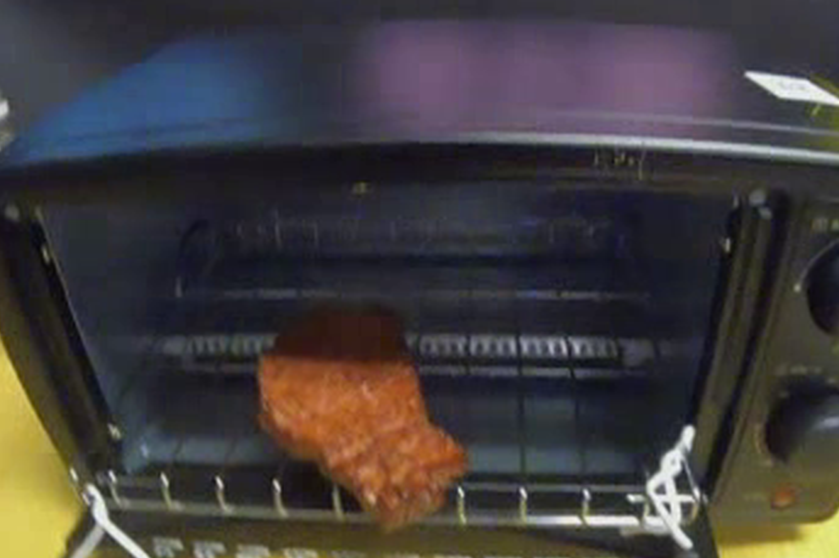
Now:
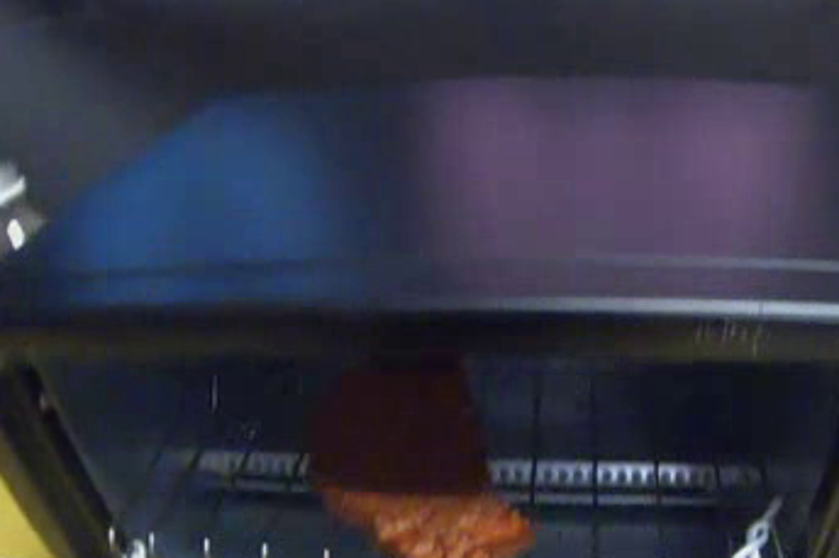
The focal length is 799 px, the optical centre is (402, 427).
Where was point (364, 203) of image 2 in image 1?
[327, 91]
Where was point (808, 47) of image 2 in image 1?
[720, 15]
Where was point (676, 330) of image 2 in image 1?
[577, 160]
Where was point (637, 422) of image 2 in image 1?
[555, 307]
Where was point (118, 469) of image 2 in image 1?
[99, 330]
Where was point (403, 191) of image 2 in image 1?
[358, 83]
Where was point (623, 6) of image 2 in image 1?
out of view
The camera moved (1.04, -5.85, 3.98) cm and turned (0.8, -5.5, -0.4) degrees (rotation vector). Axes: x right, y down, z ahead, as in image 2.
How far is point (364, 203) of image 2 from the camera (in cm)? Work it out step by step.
Same point in image 1: (327, 91)
Lens distortion: too large to triangulate
Estimated depth ~ 22.1 cm
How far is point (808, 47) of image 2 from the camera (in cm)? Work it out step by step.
Same point in image 1: (720, 15)
Lens distortion: too large to triangulate
Estimated depth ~ 55.4 cm
